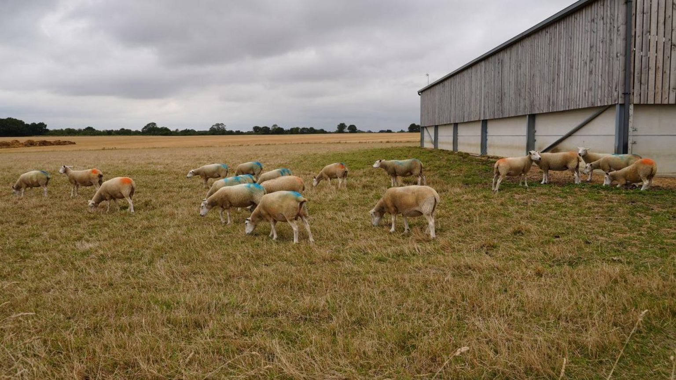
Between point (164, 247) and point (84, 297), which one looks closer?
point (84, 297)

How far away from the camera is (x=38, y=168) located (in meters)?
27.2

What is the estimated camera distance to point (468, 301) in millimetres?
5215

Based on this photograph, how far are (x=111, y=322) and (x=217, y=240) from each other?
4.24 meters

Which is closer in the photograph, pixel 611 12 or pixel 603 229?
pixel 603 229

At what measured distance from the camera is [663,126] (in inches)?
614

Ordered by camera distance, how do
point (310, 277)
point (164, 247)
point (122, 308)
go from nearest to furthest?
1. point (122, 308)
2. point (310, 277)
3. point (164, 247)

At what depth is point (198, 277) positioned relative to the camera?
6.61 meters

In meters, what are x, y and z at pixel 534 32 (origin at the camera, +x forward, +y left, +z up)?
(21.86, -11.27, 9.03)

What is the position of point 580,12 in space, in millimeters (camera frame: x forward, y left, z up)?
(18047, -11448, 8391)

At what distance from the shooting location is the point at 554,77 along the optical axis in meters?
20.1

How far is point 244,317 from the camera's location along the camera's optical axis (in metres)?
4.98

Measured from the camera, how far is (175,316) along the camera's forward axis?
197 inches

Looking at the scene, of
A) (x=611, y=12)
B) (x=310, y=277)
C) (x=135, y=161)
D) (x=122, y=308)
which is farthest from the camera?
(x=135, y=161)

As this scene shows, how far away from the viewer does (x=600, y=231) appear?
8.66 metres

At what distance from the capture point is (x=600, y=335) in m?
4.17

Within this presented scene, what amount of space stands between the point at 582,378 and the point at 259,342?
129 inches

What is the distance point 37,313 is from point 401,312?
497 centimetres

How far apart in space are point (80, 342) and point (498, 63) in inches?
1127

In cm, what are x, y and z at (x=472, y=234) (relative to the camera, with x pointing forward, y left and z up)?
(893, -313, -104)

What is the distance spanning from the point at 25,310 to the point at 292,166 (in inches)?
864

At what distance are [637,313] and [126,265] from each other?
26.8ft
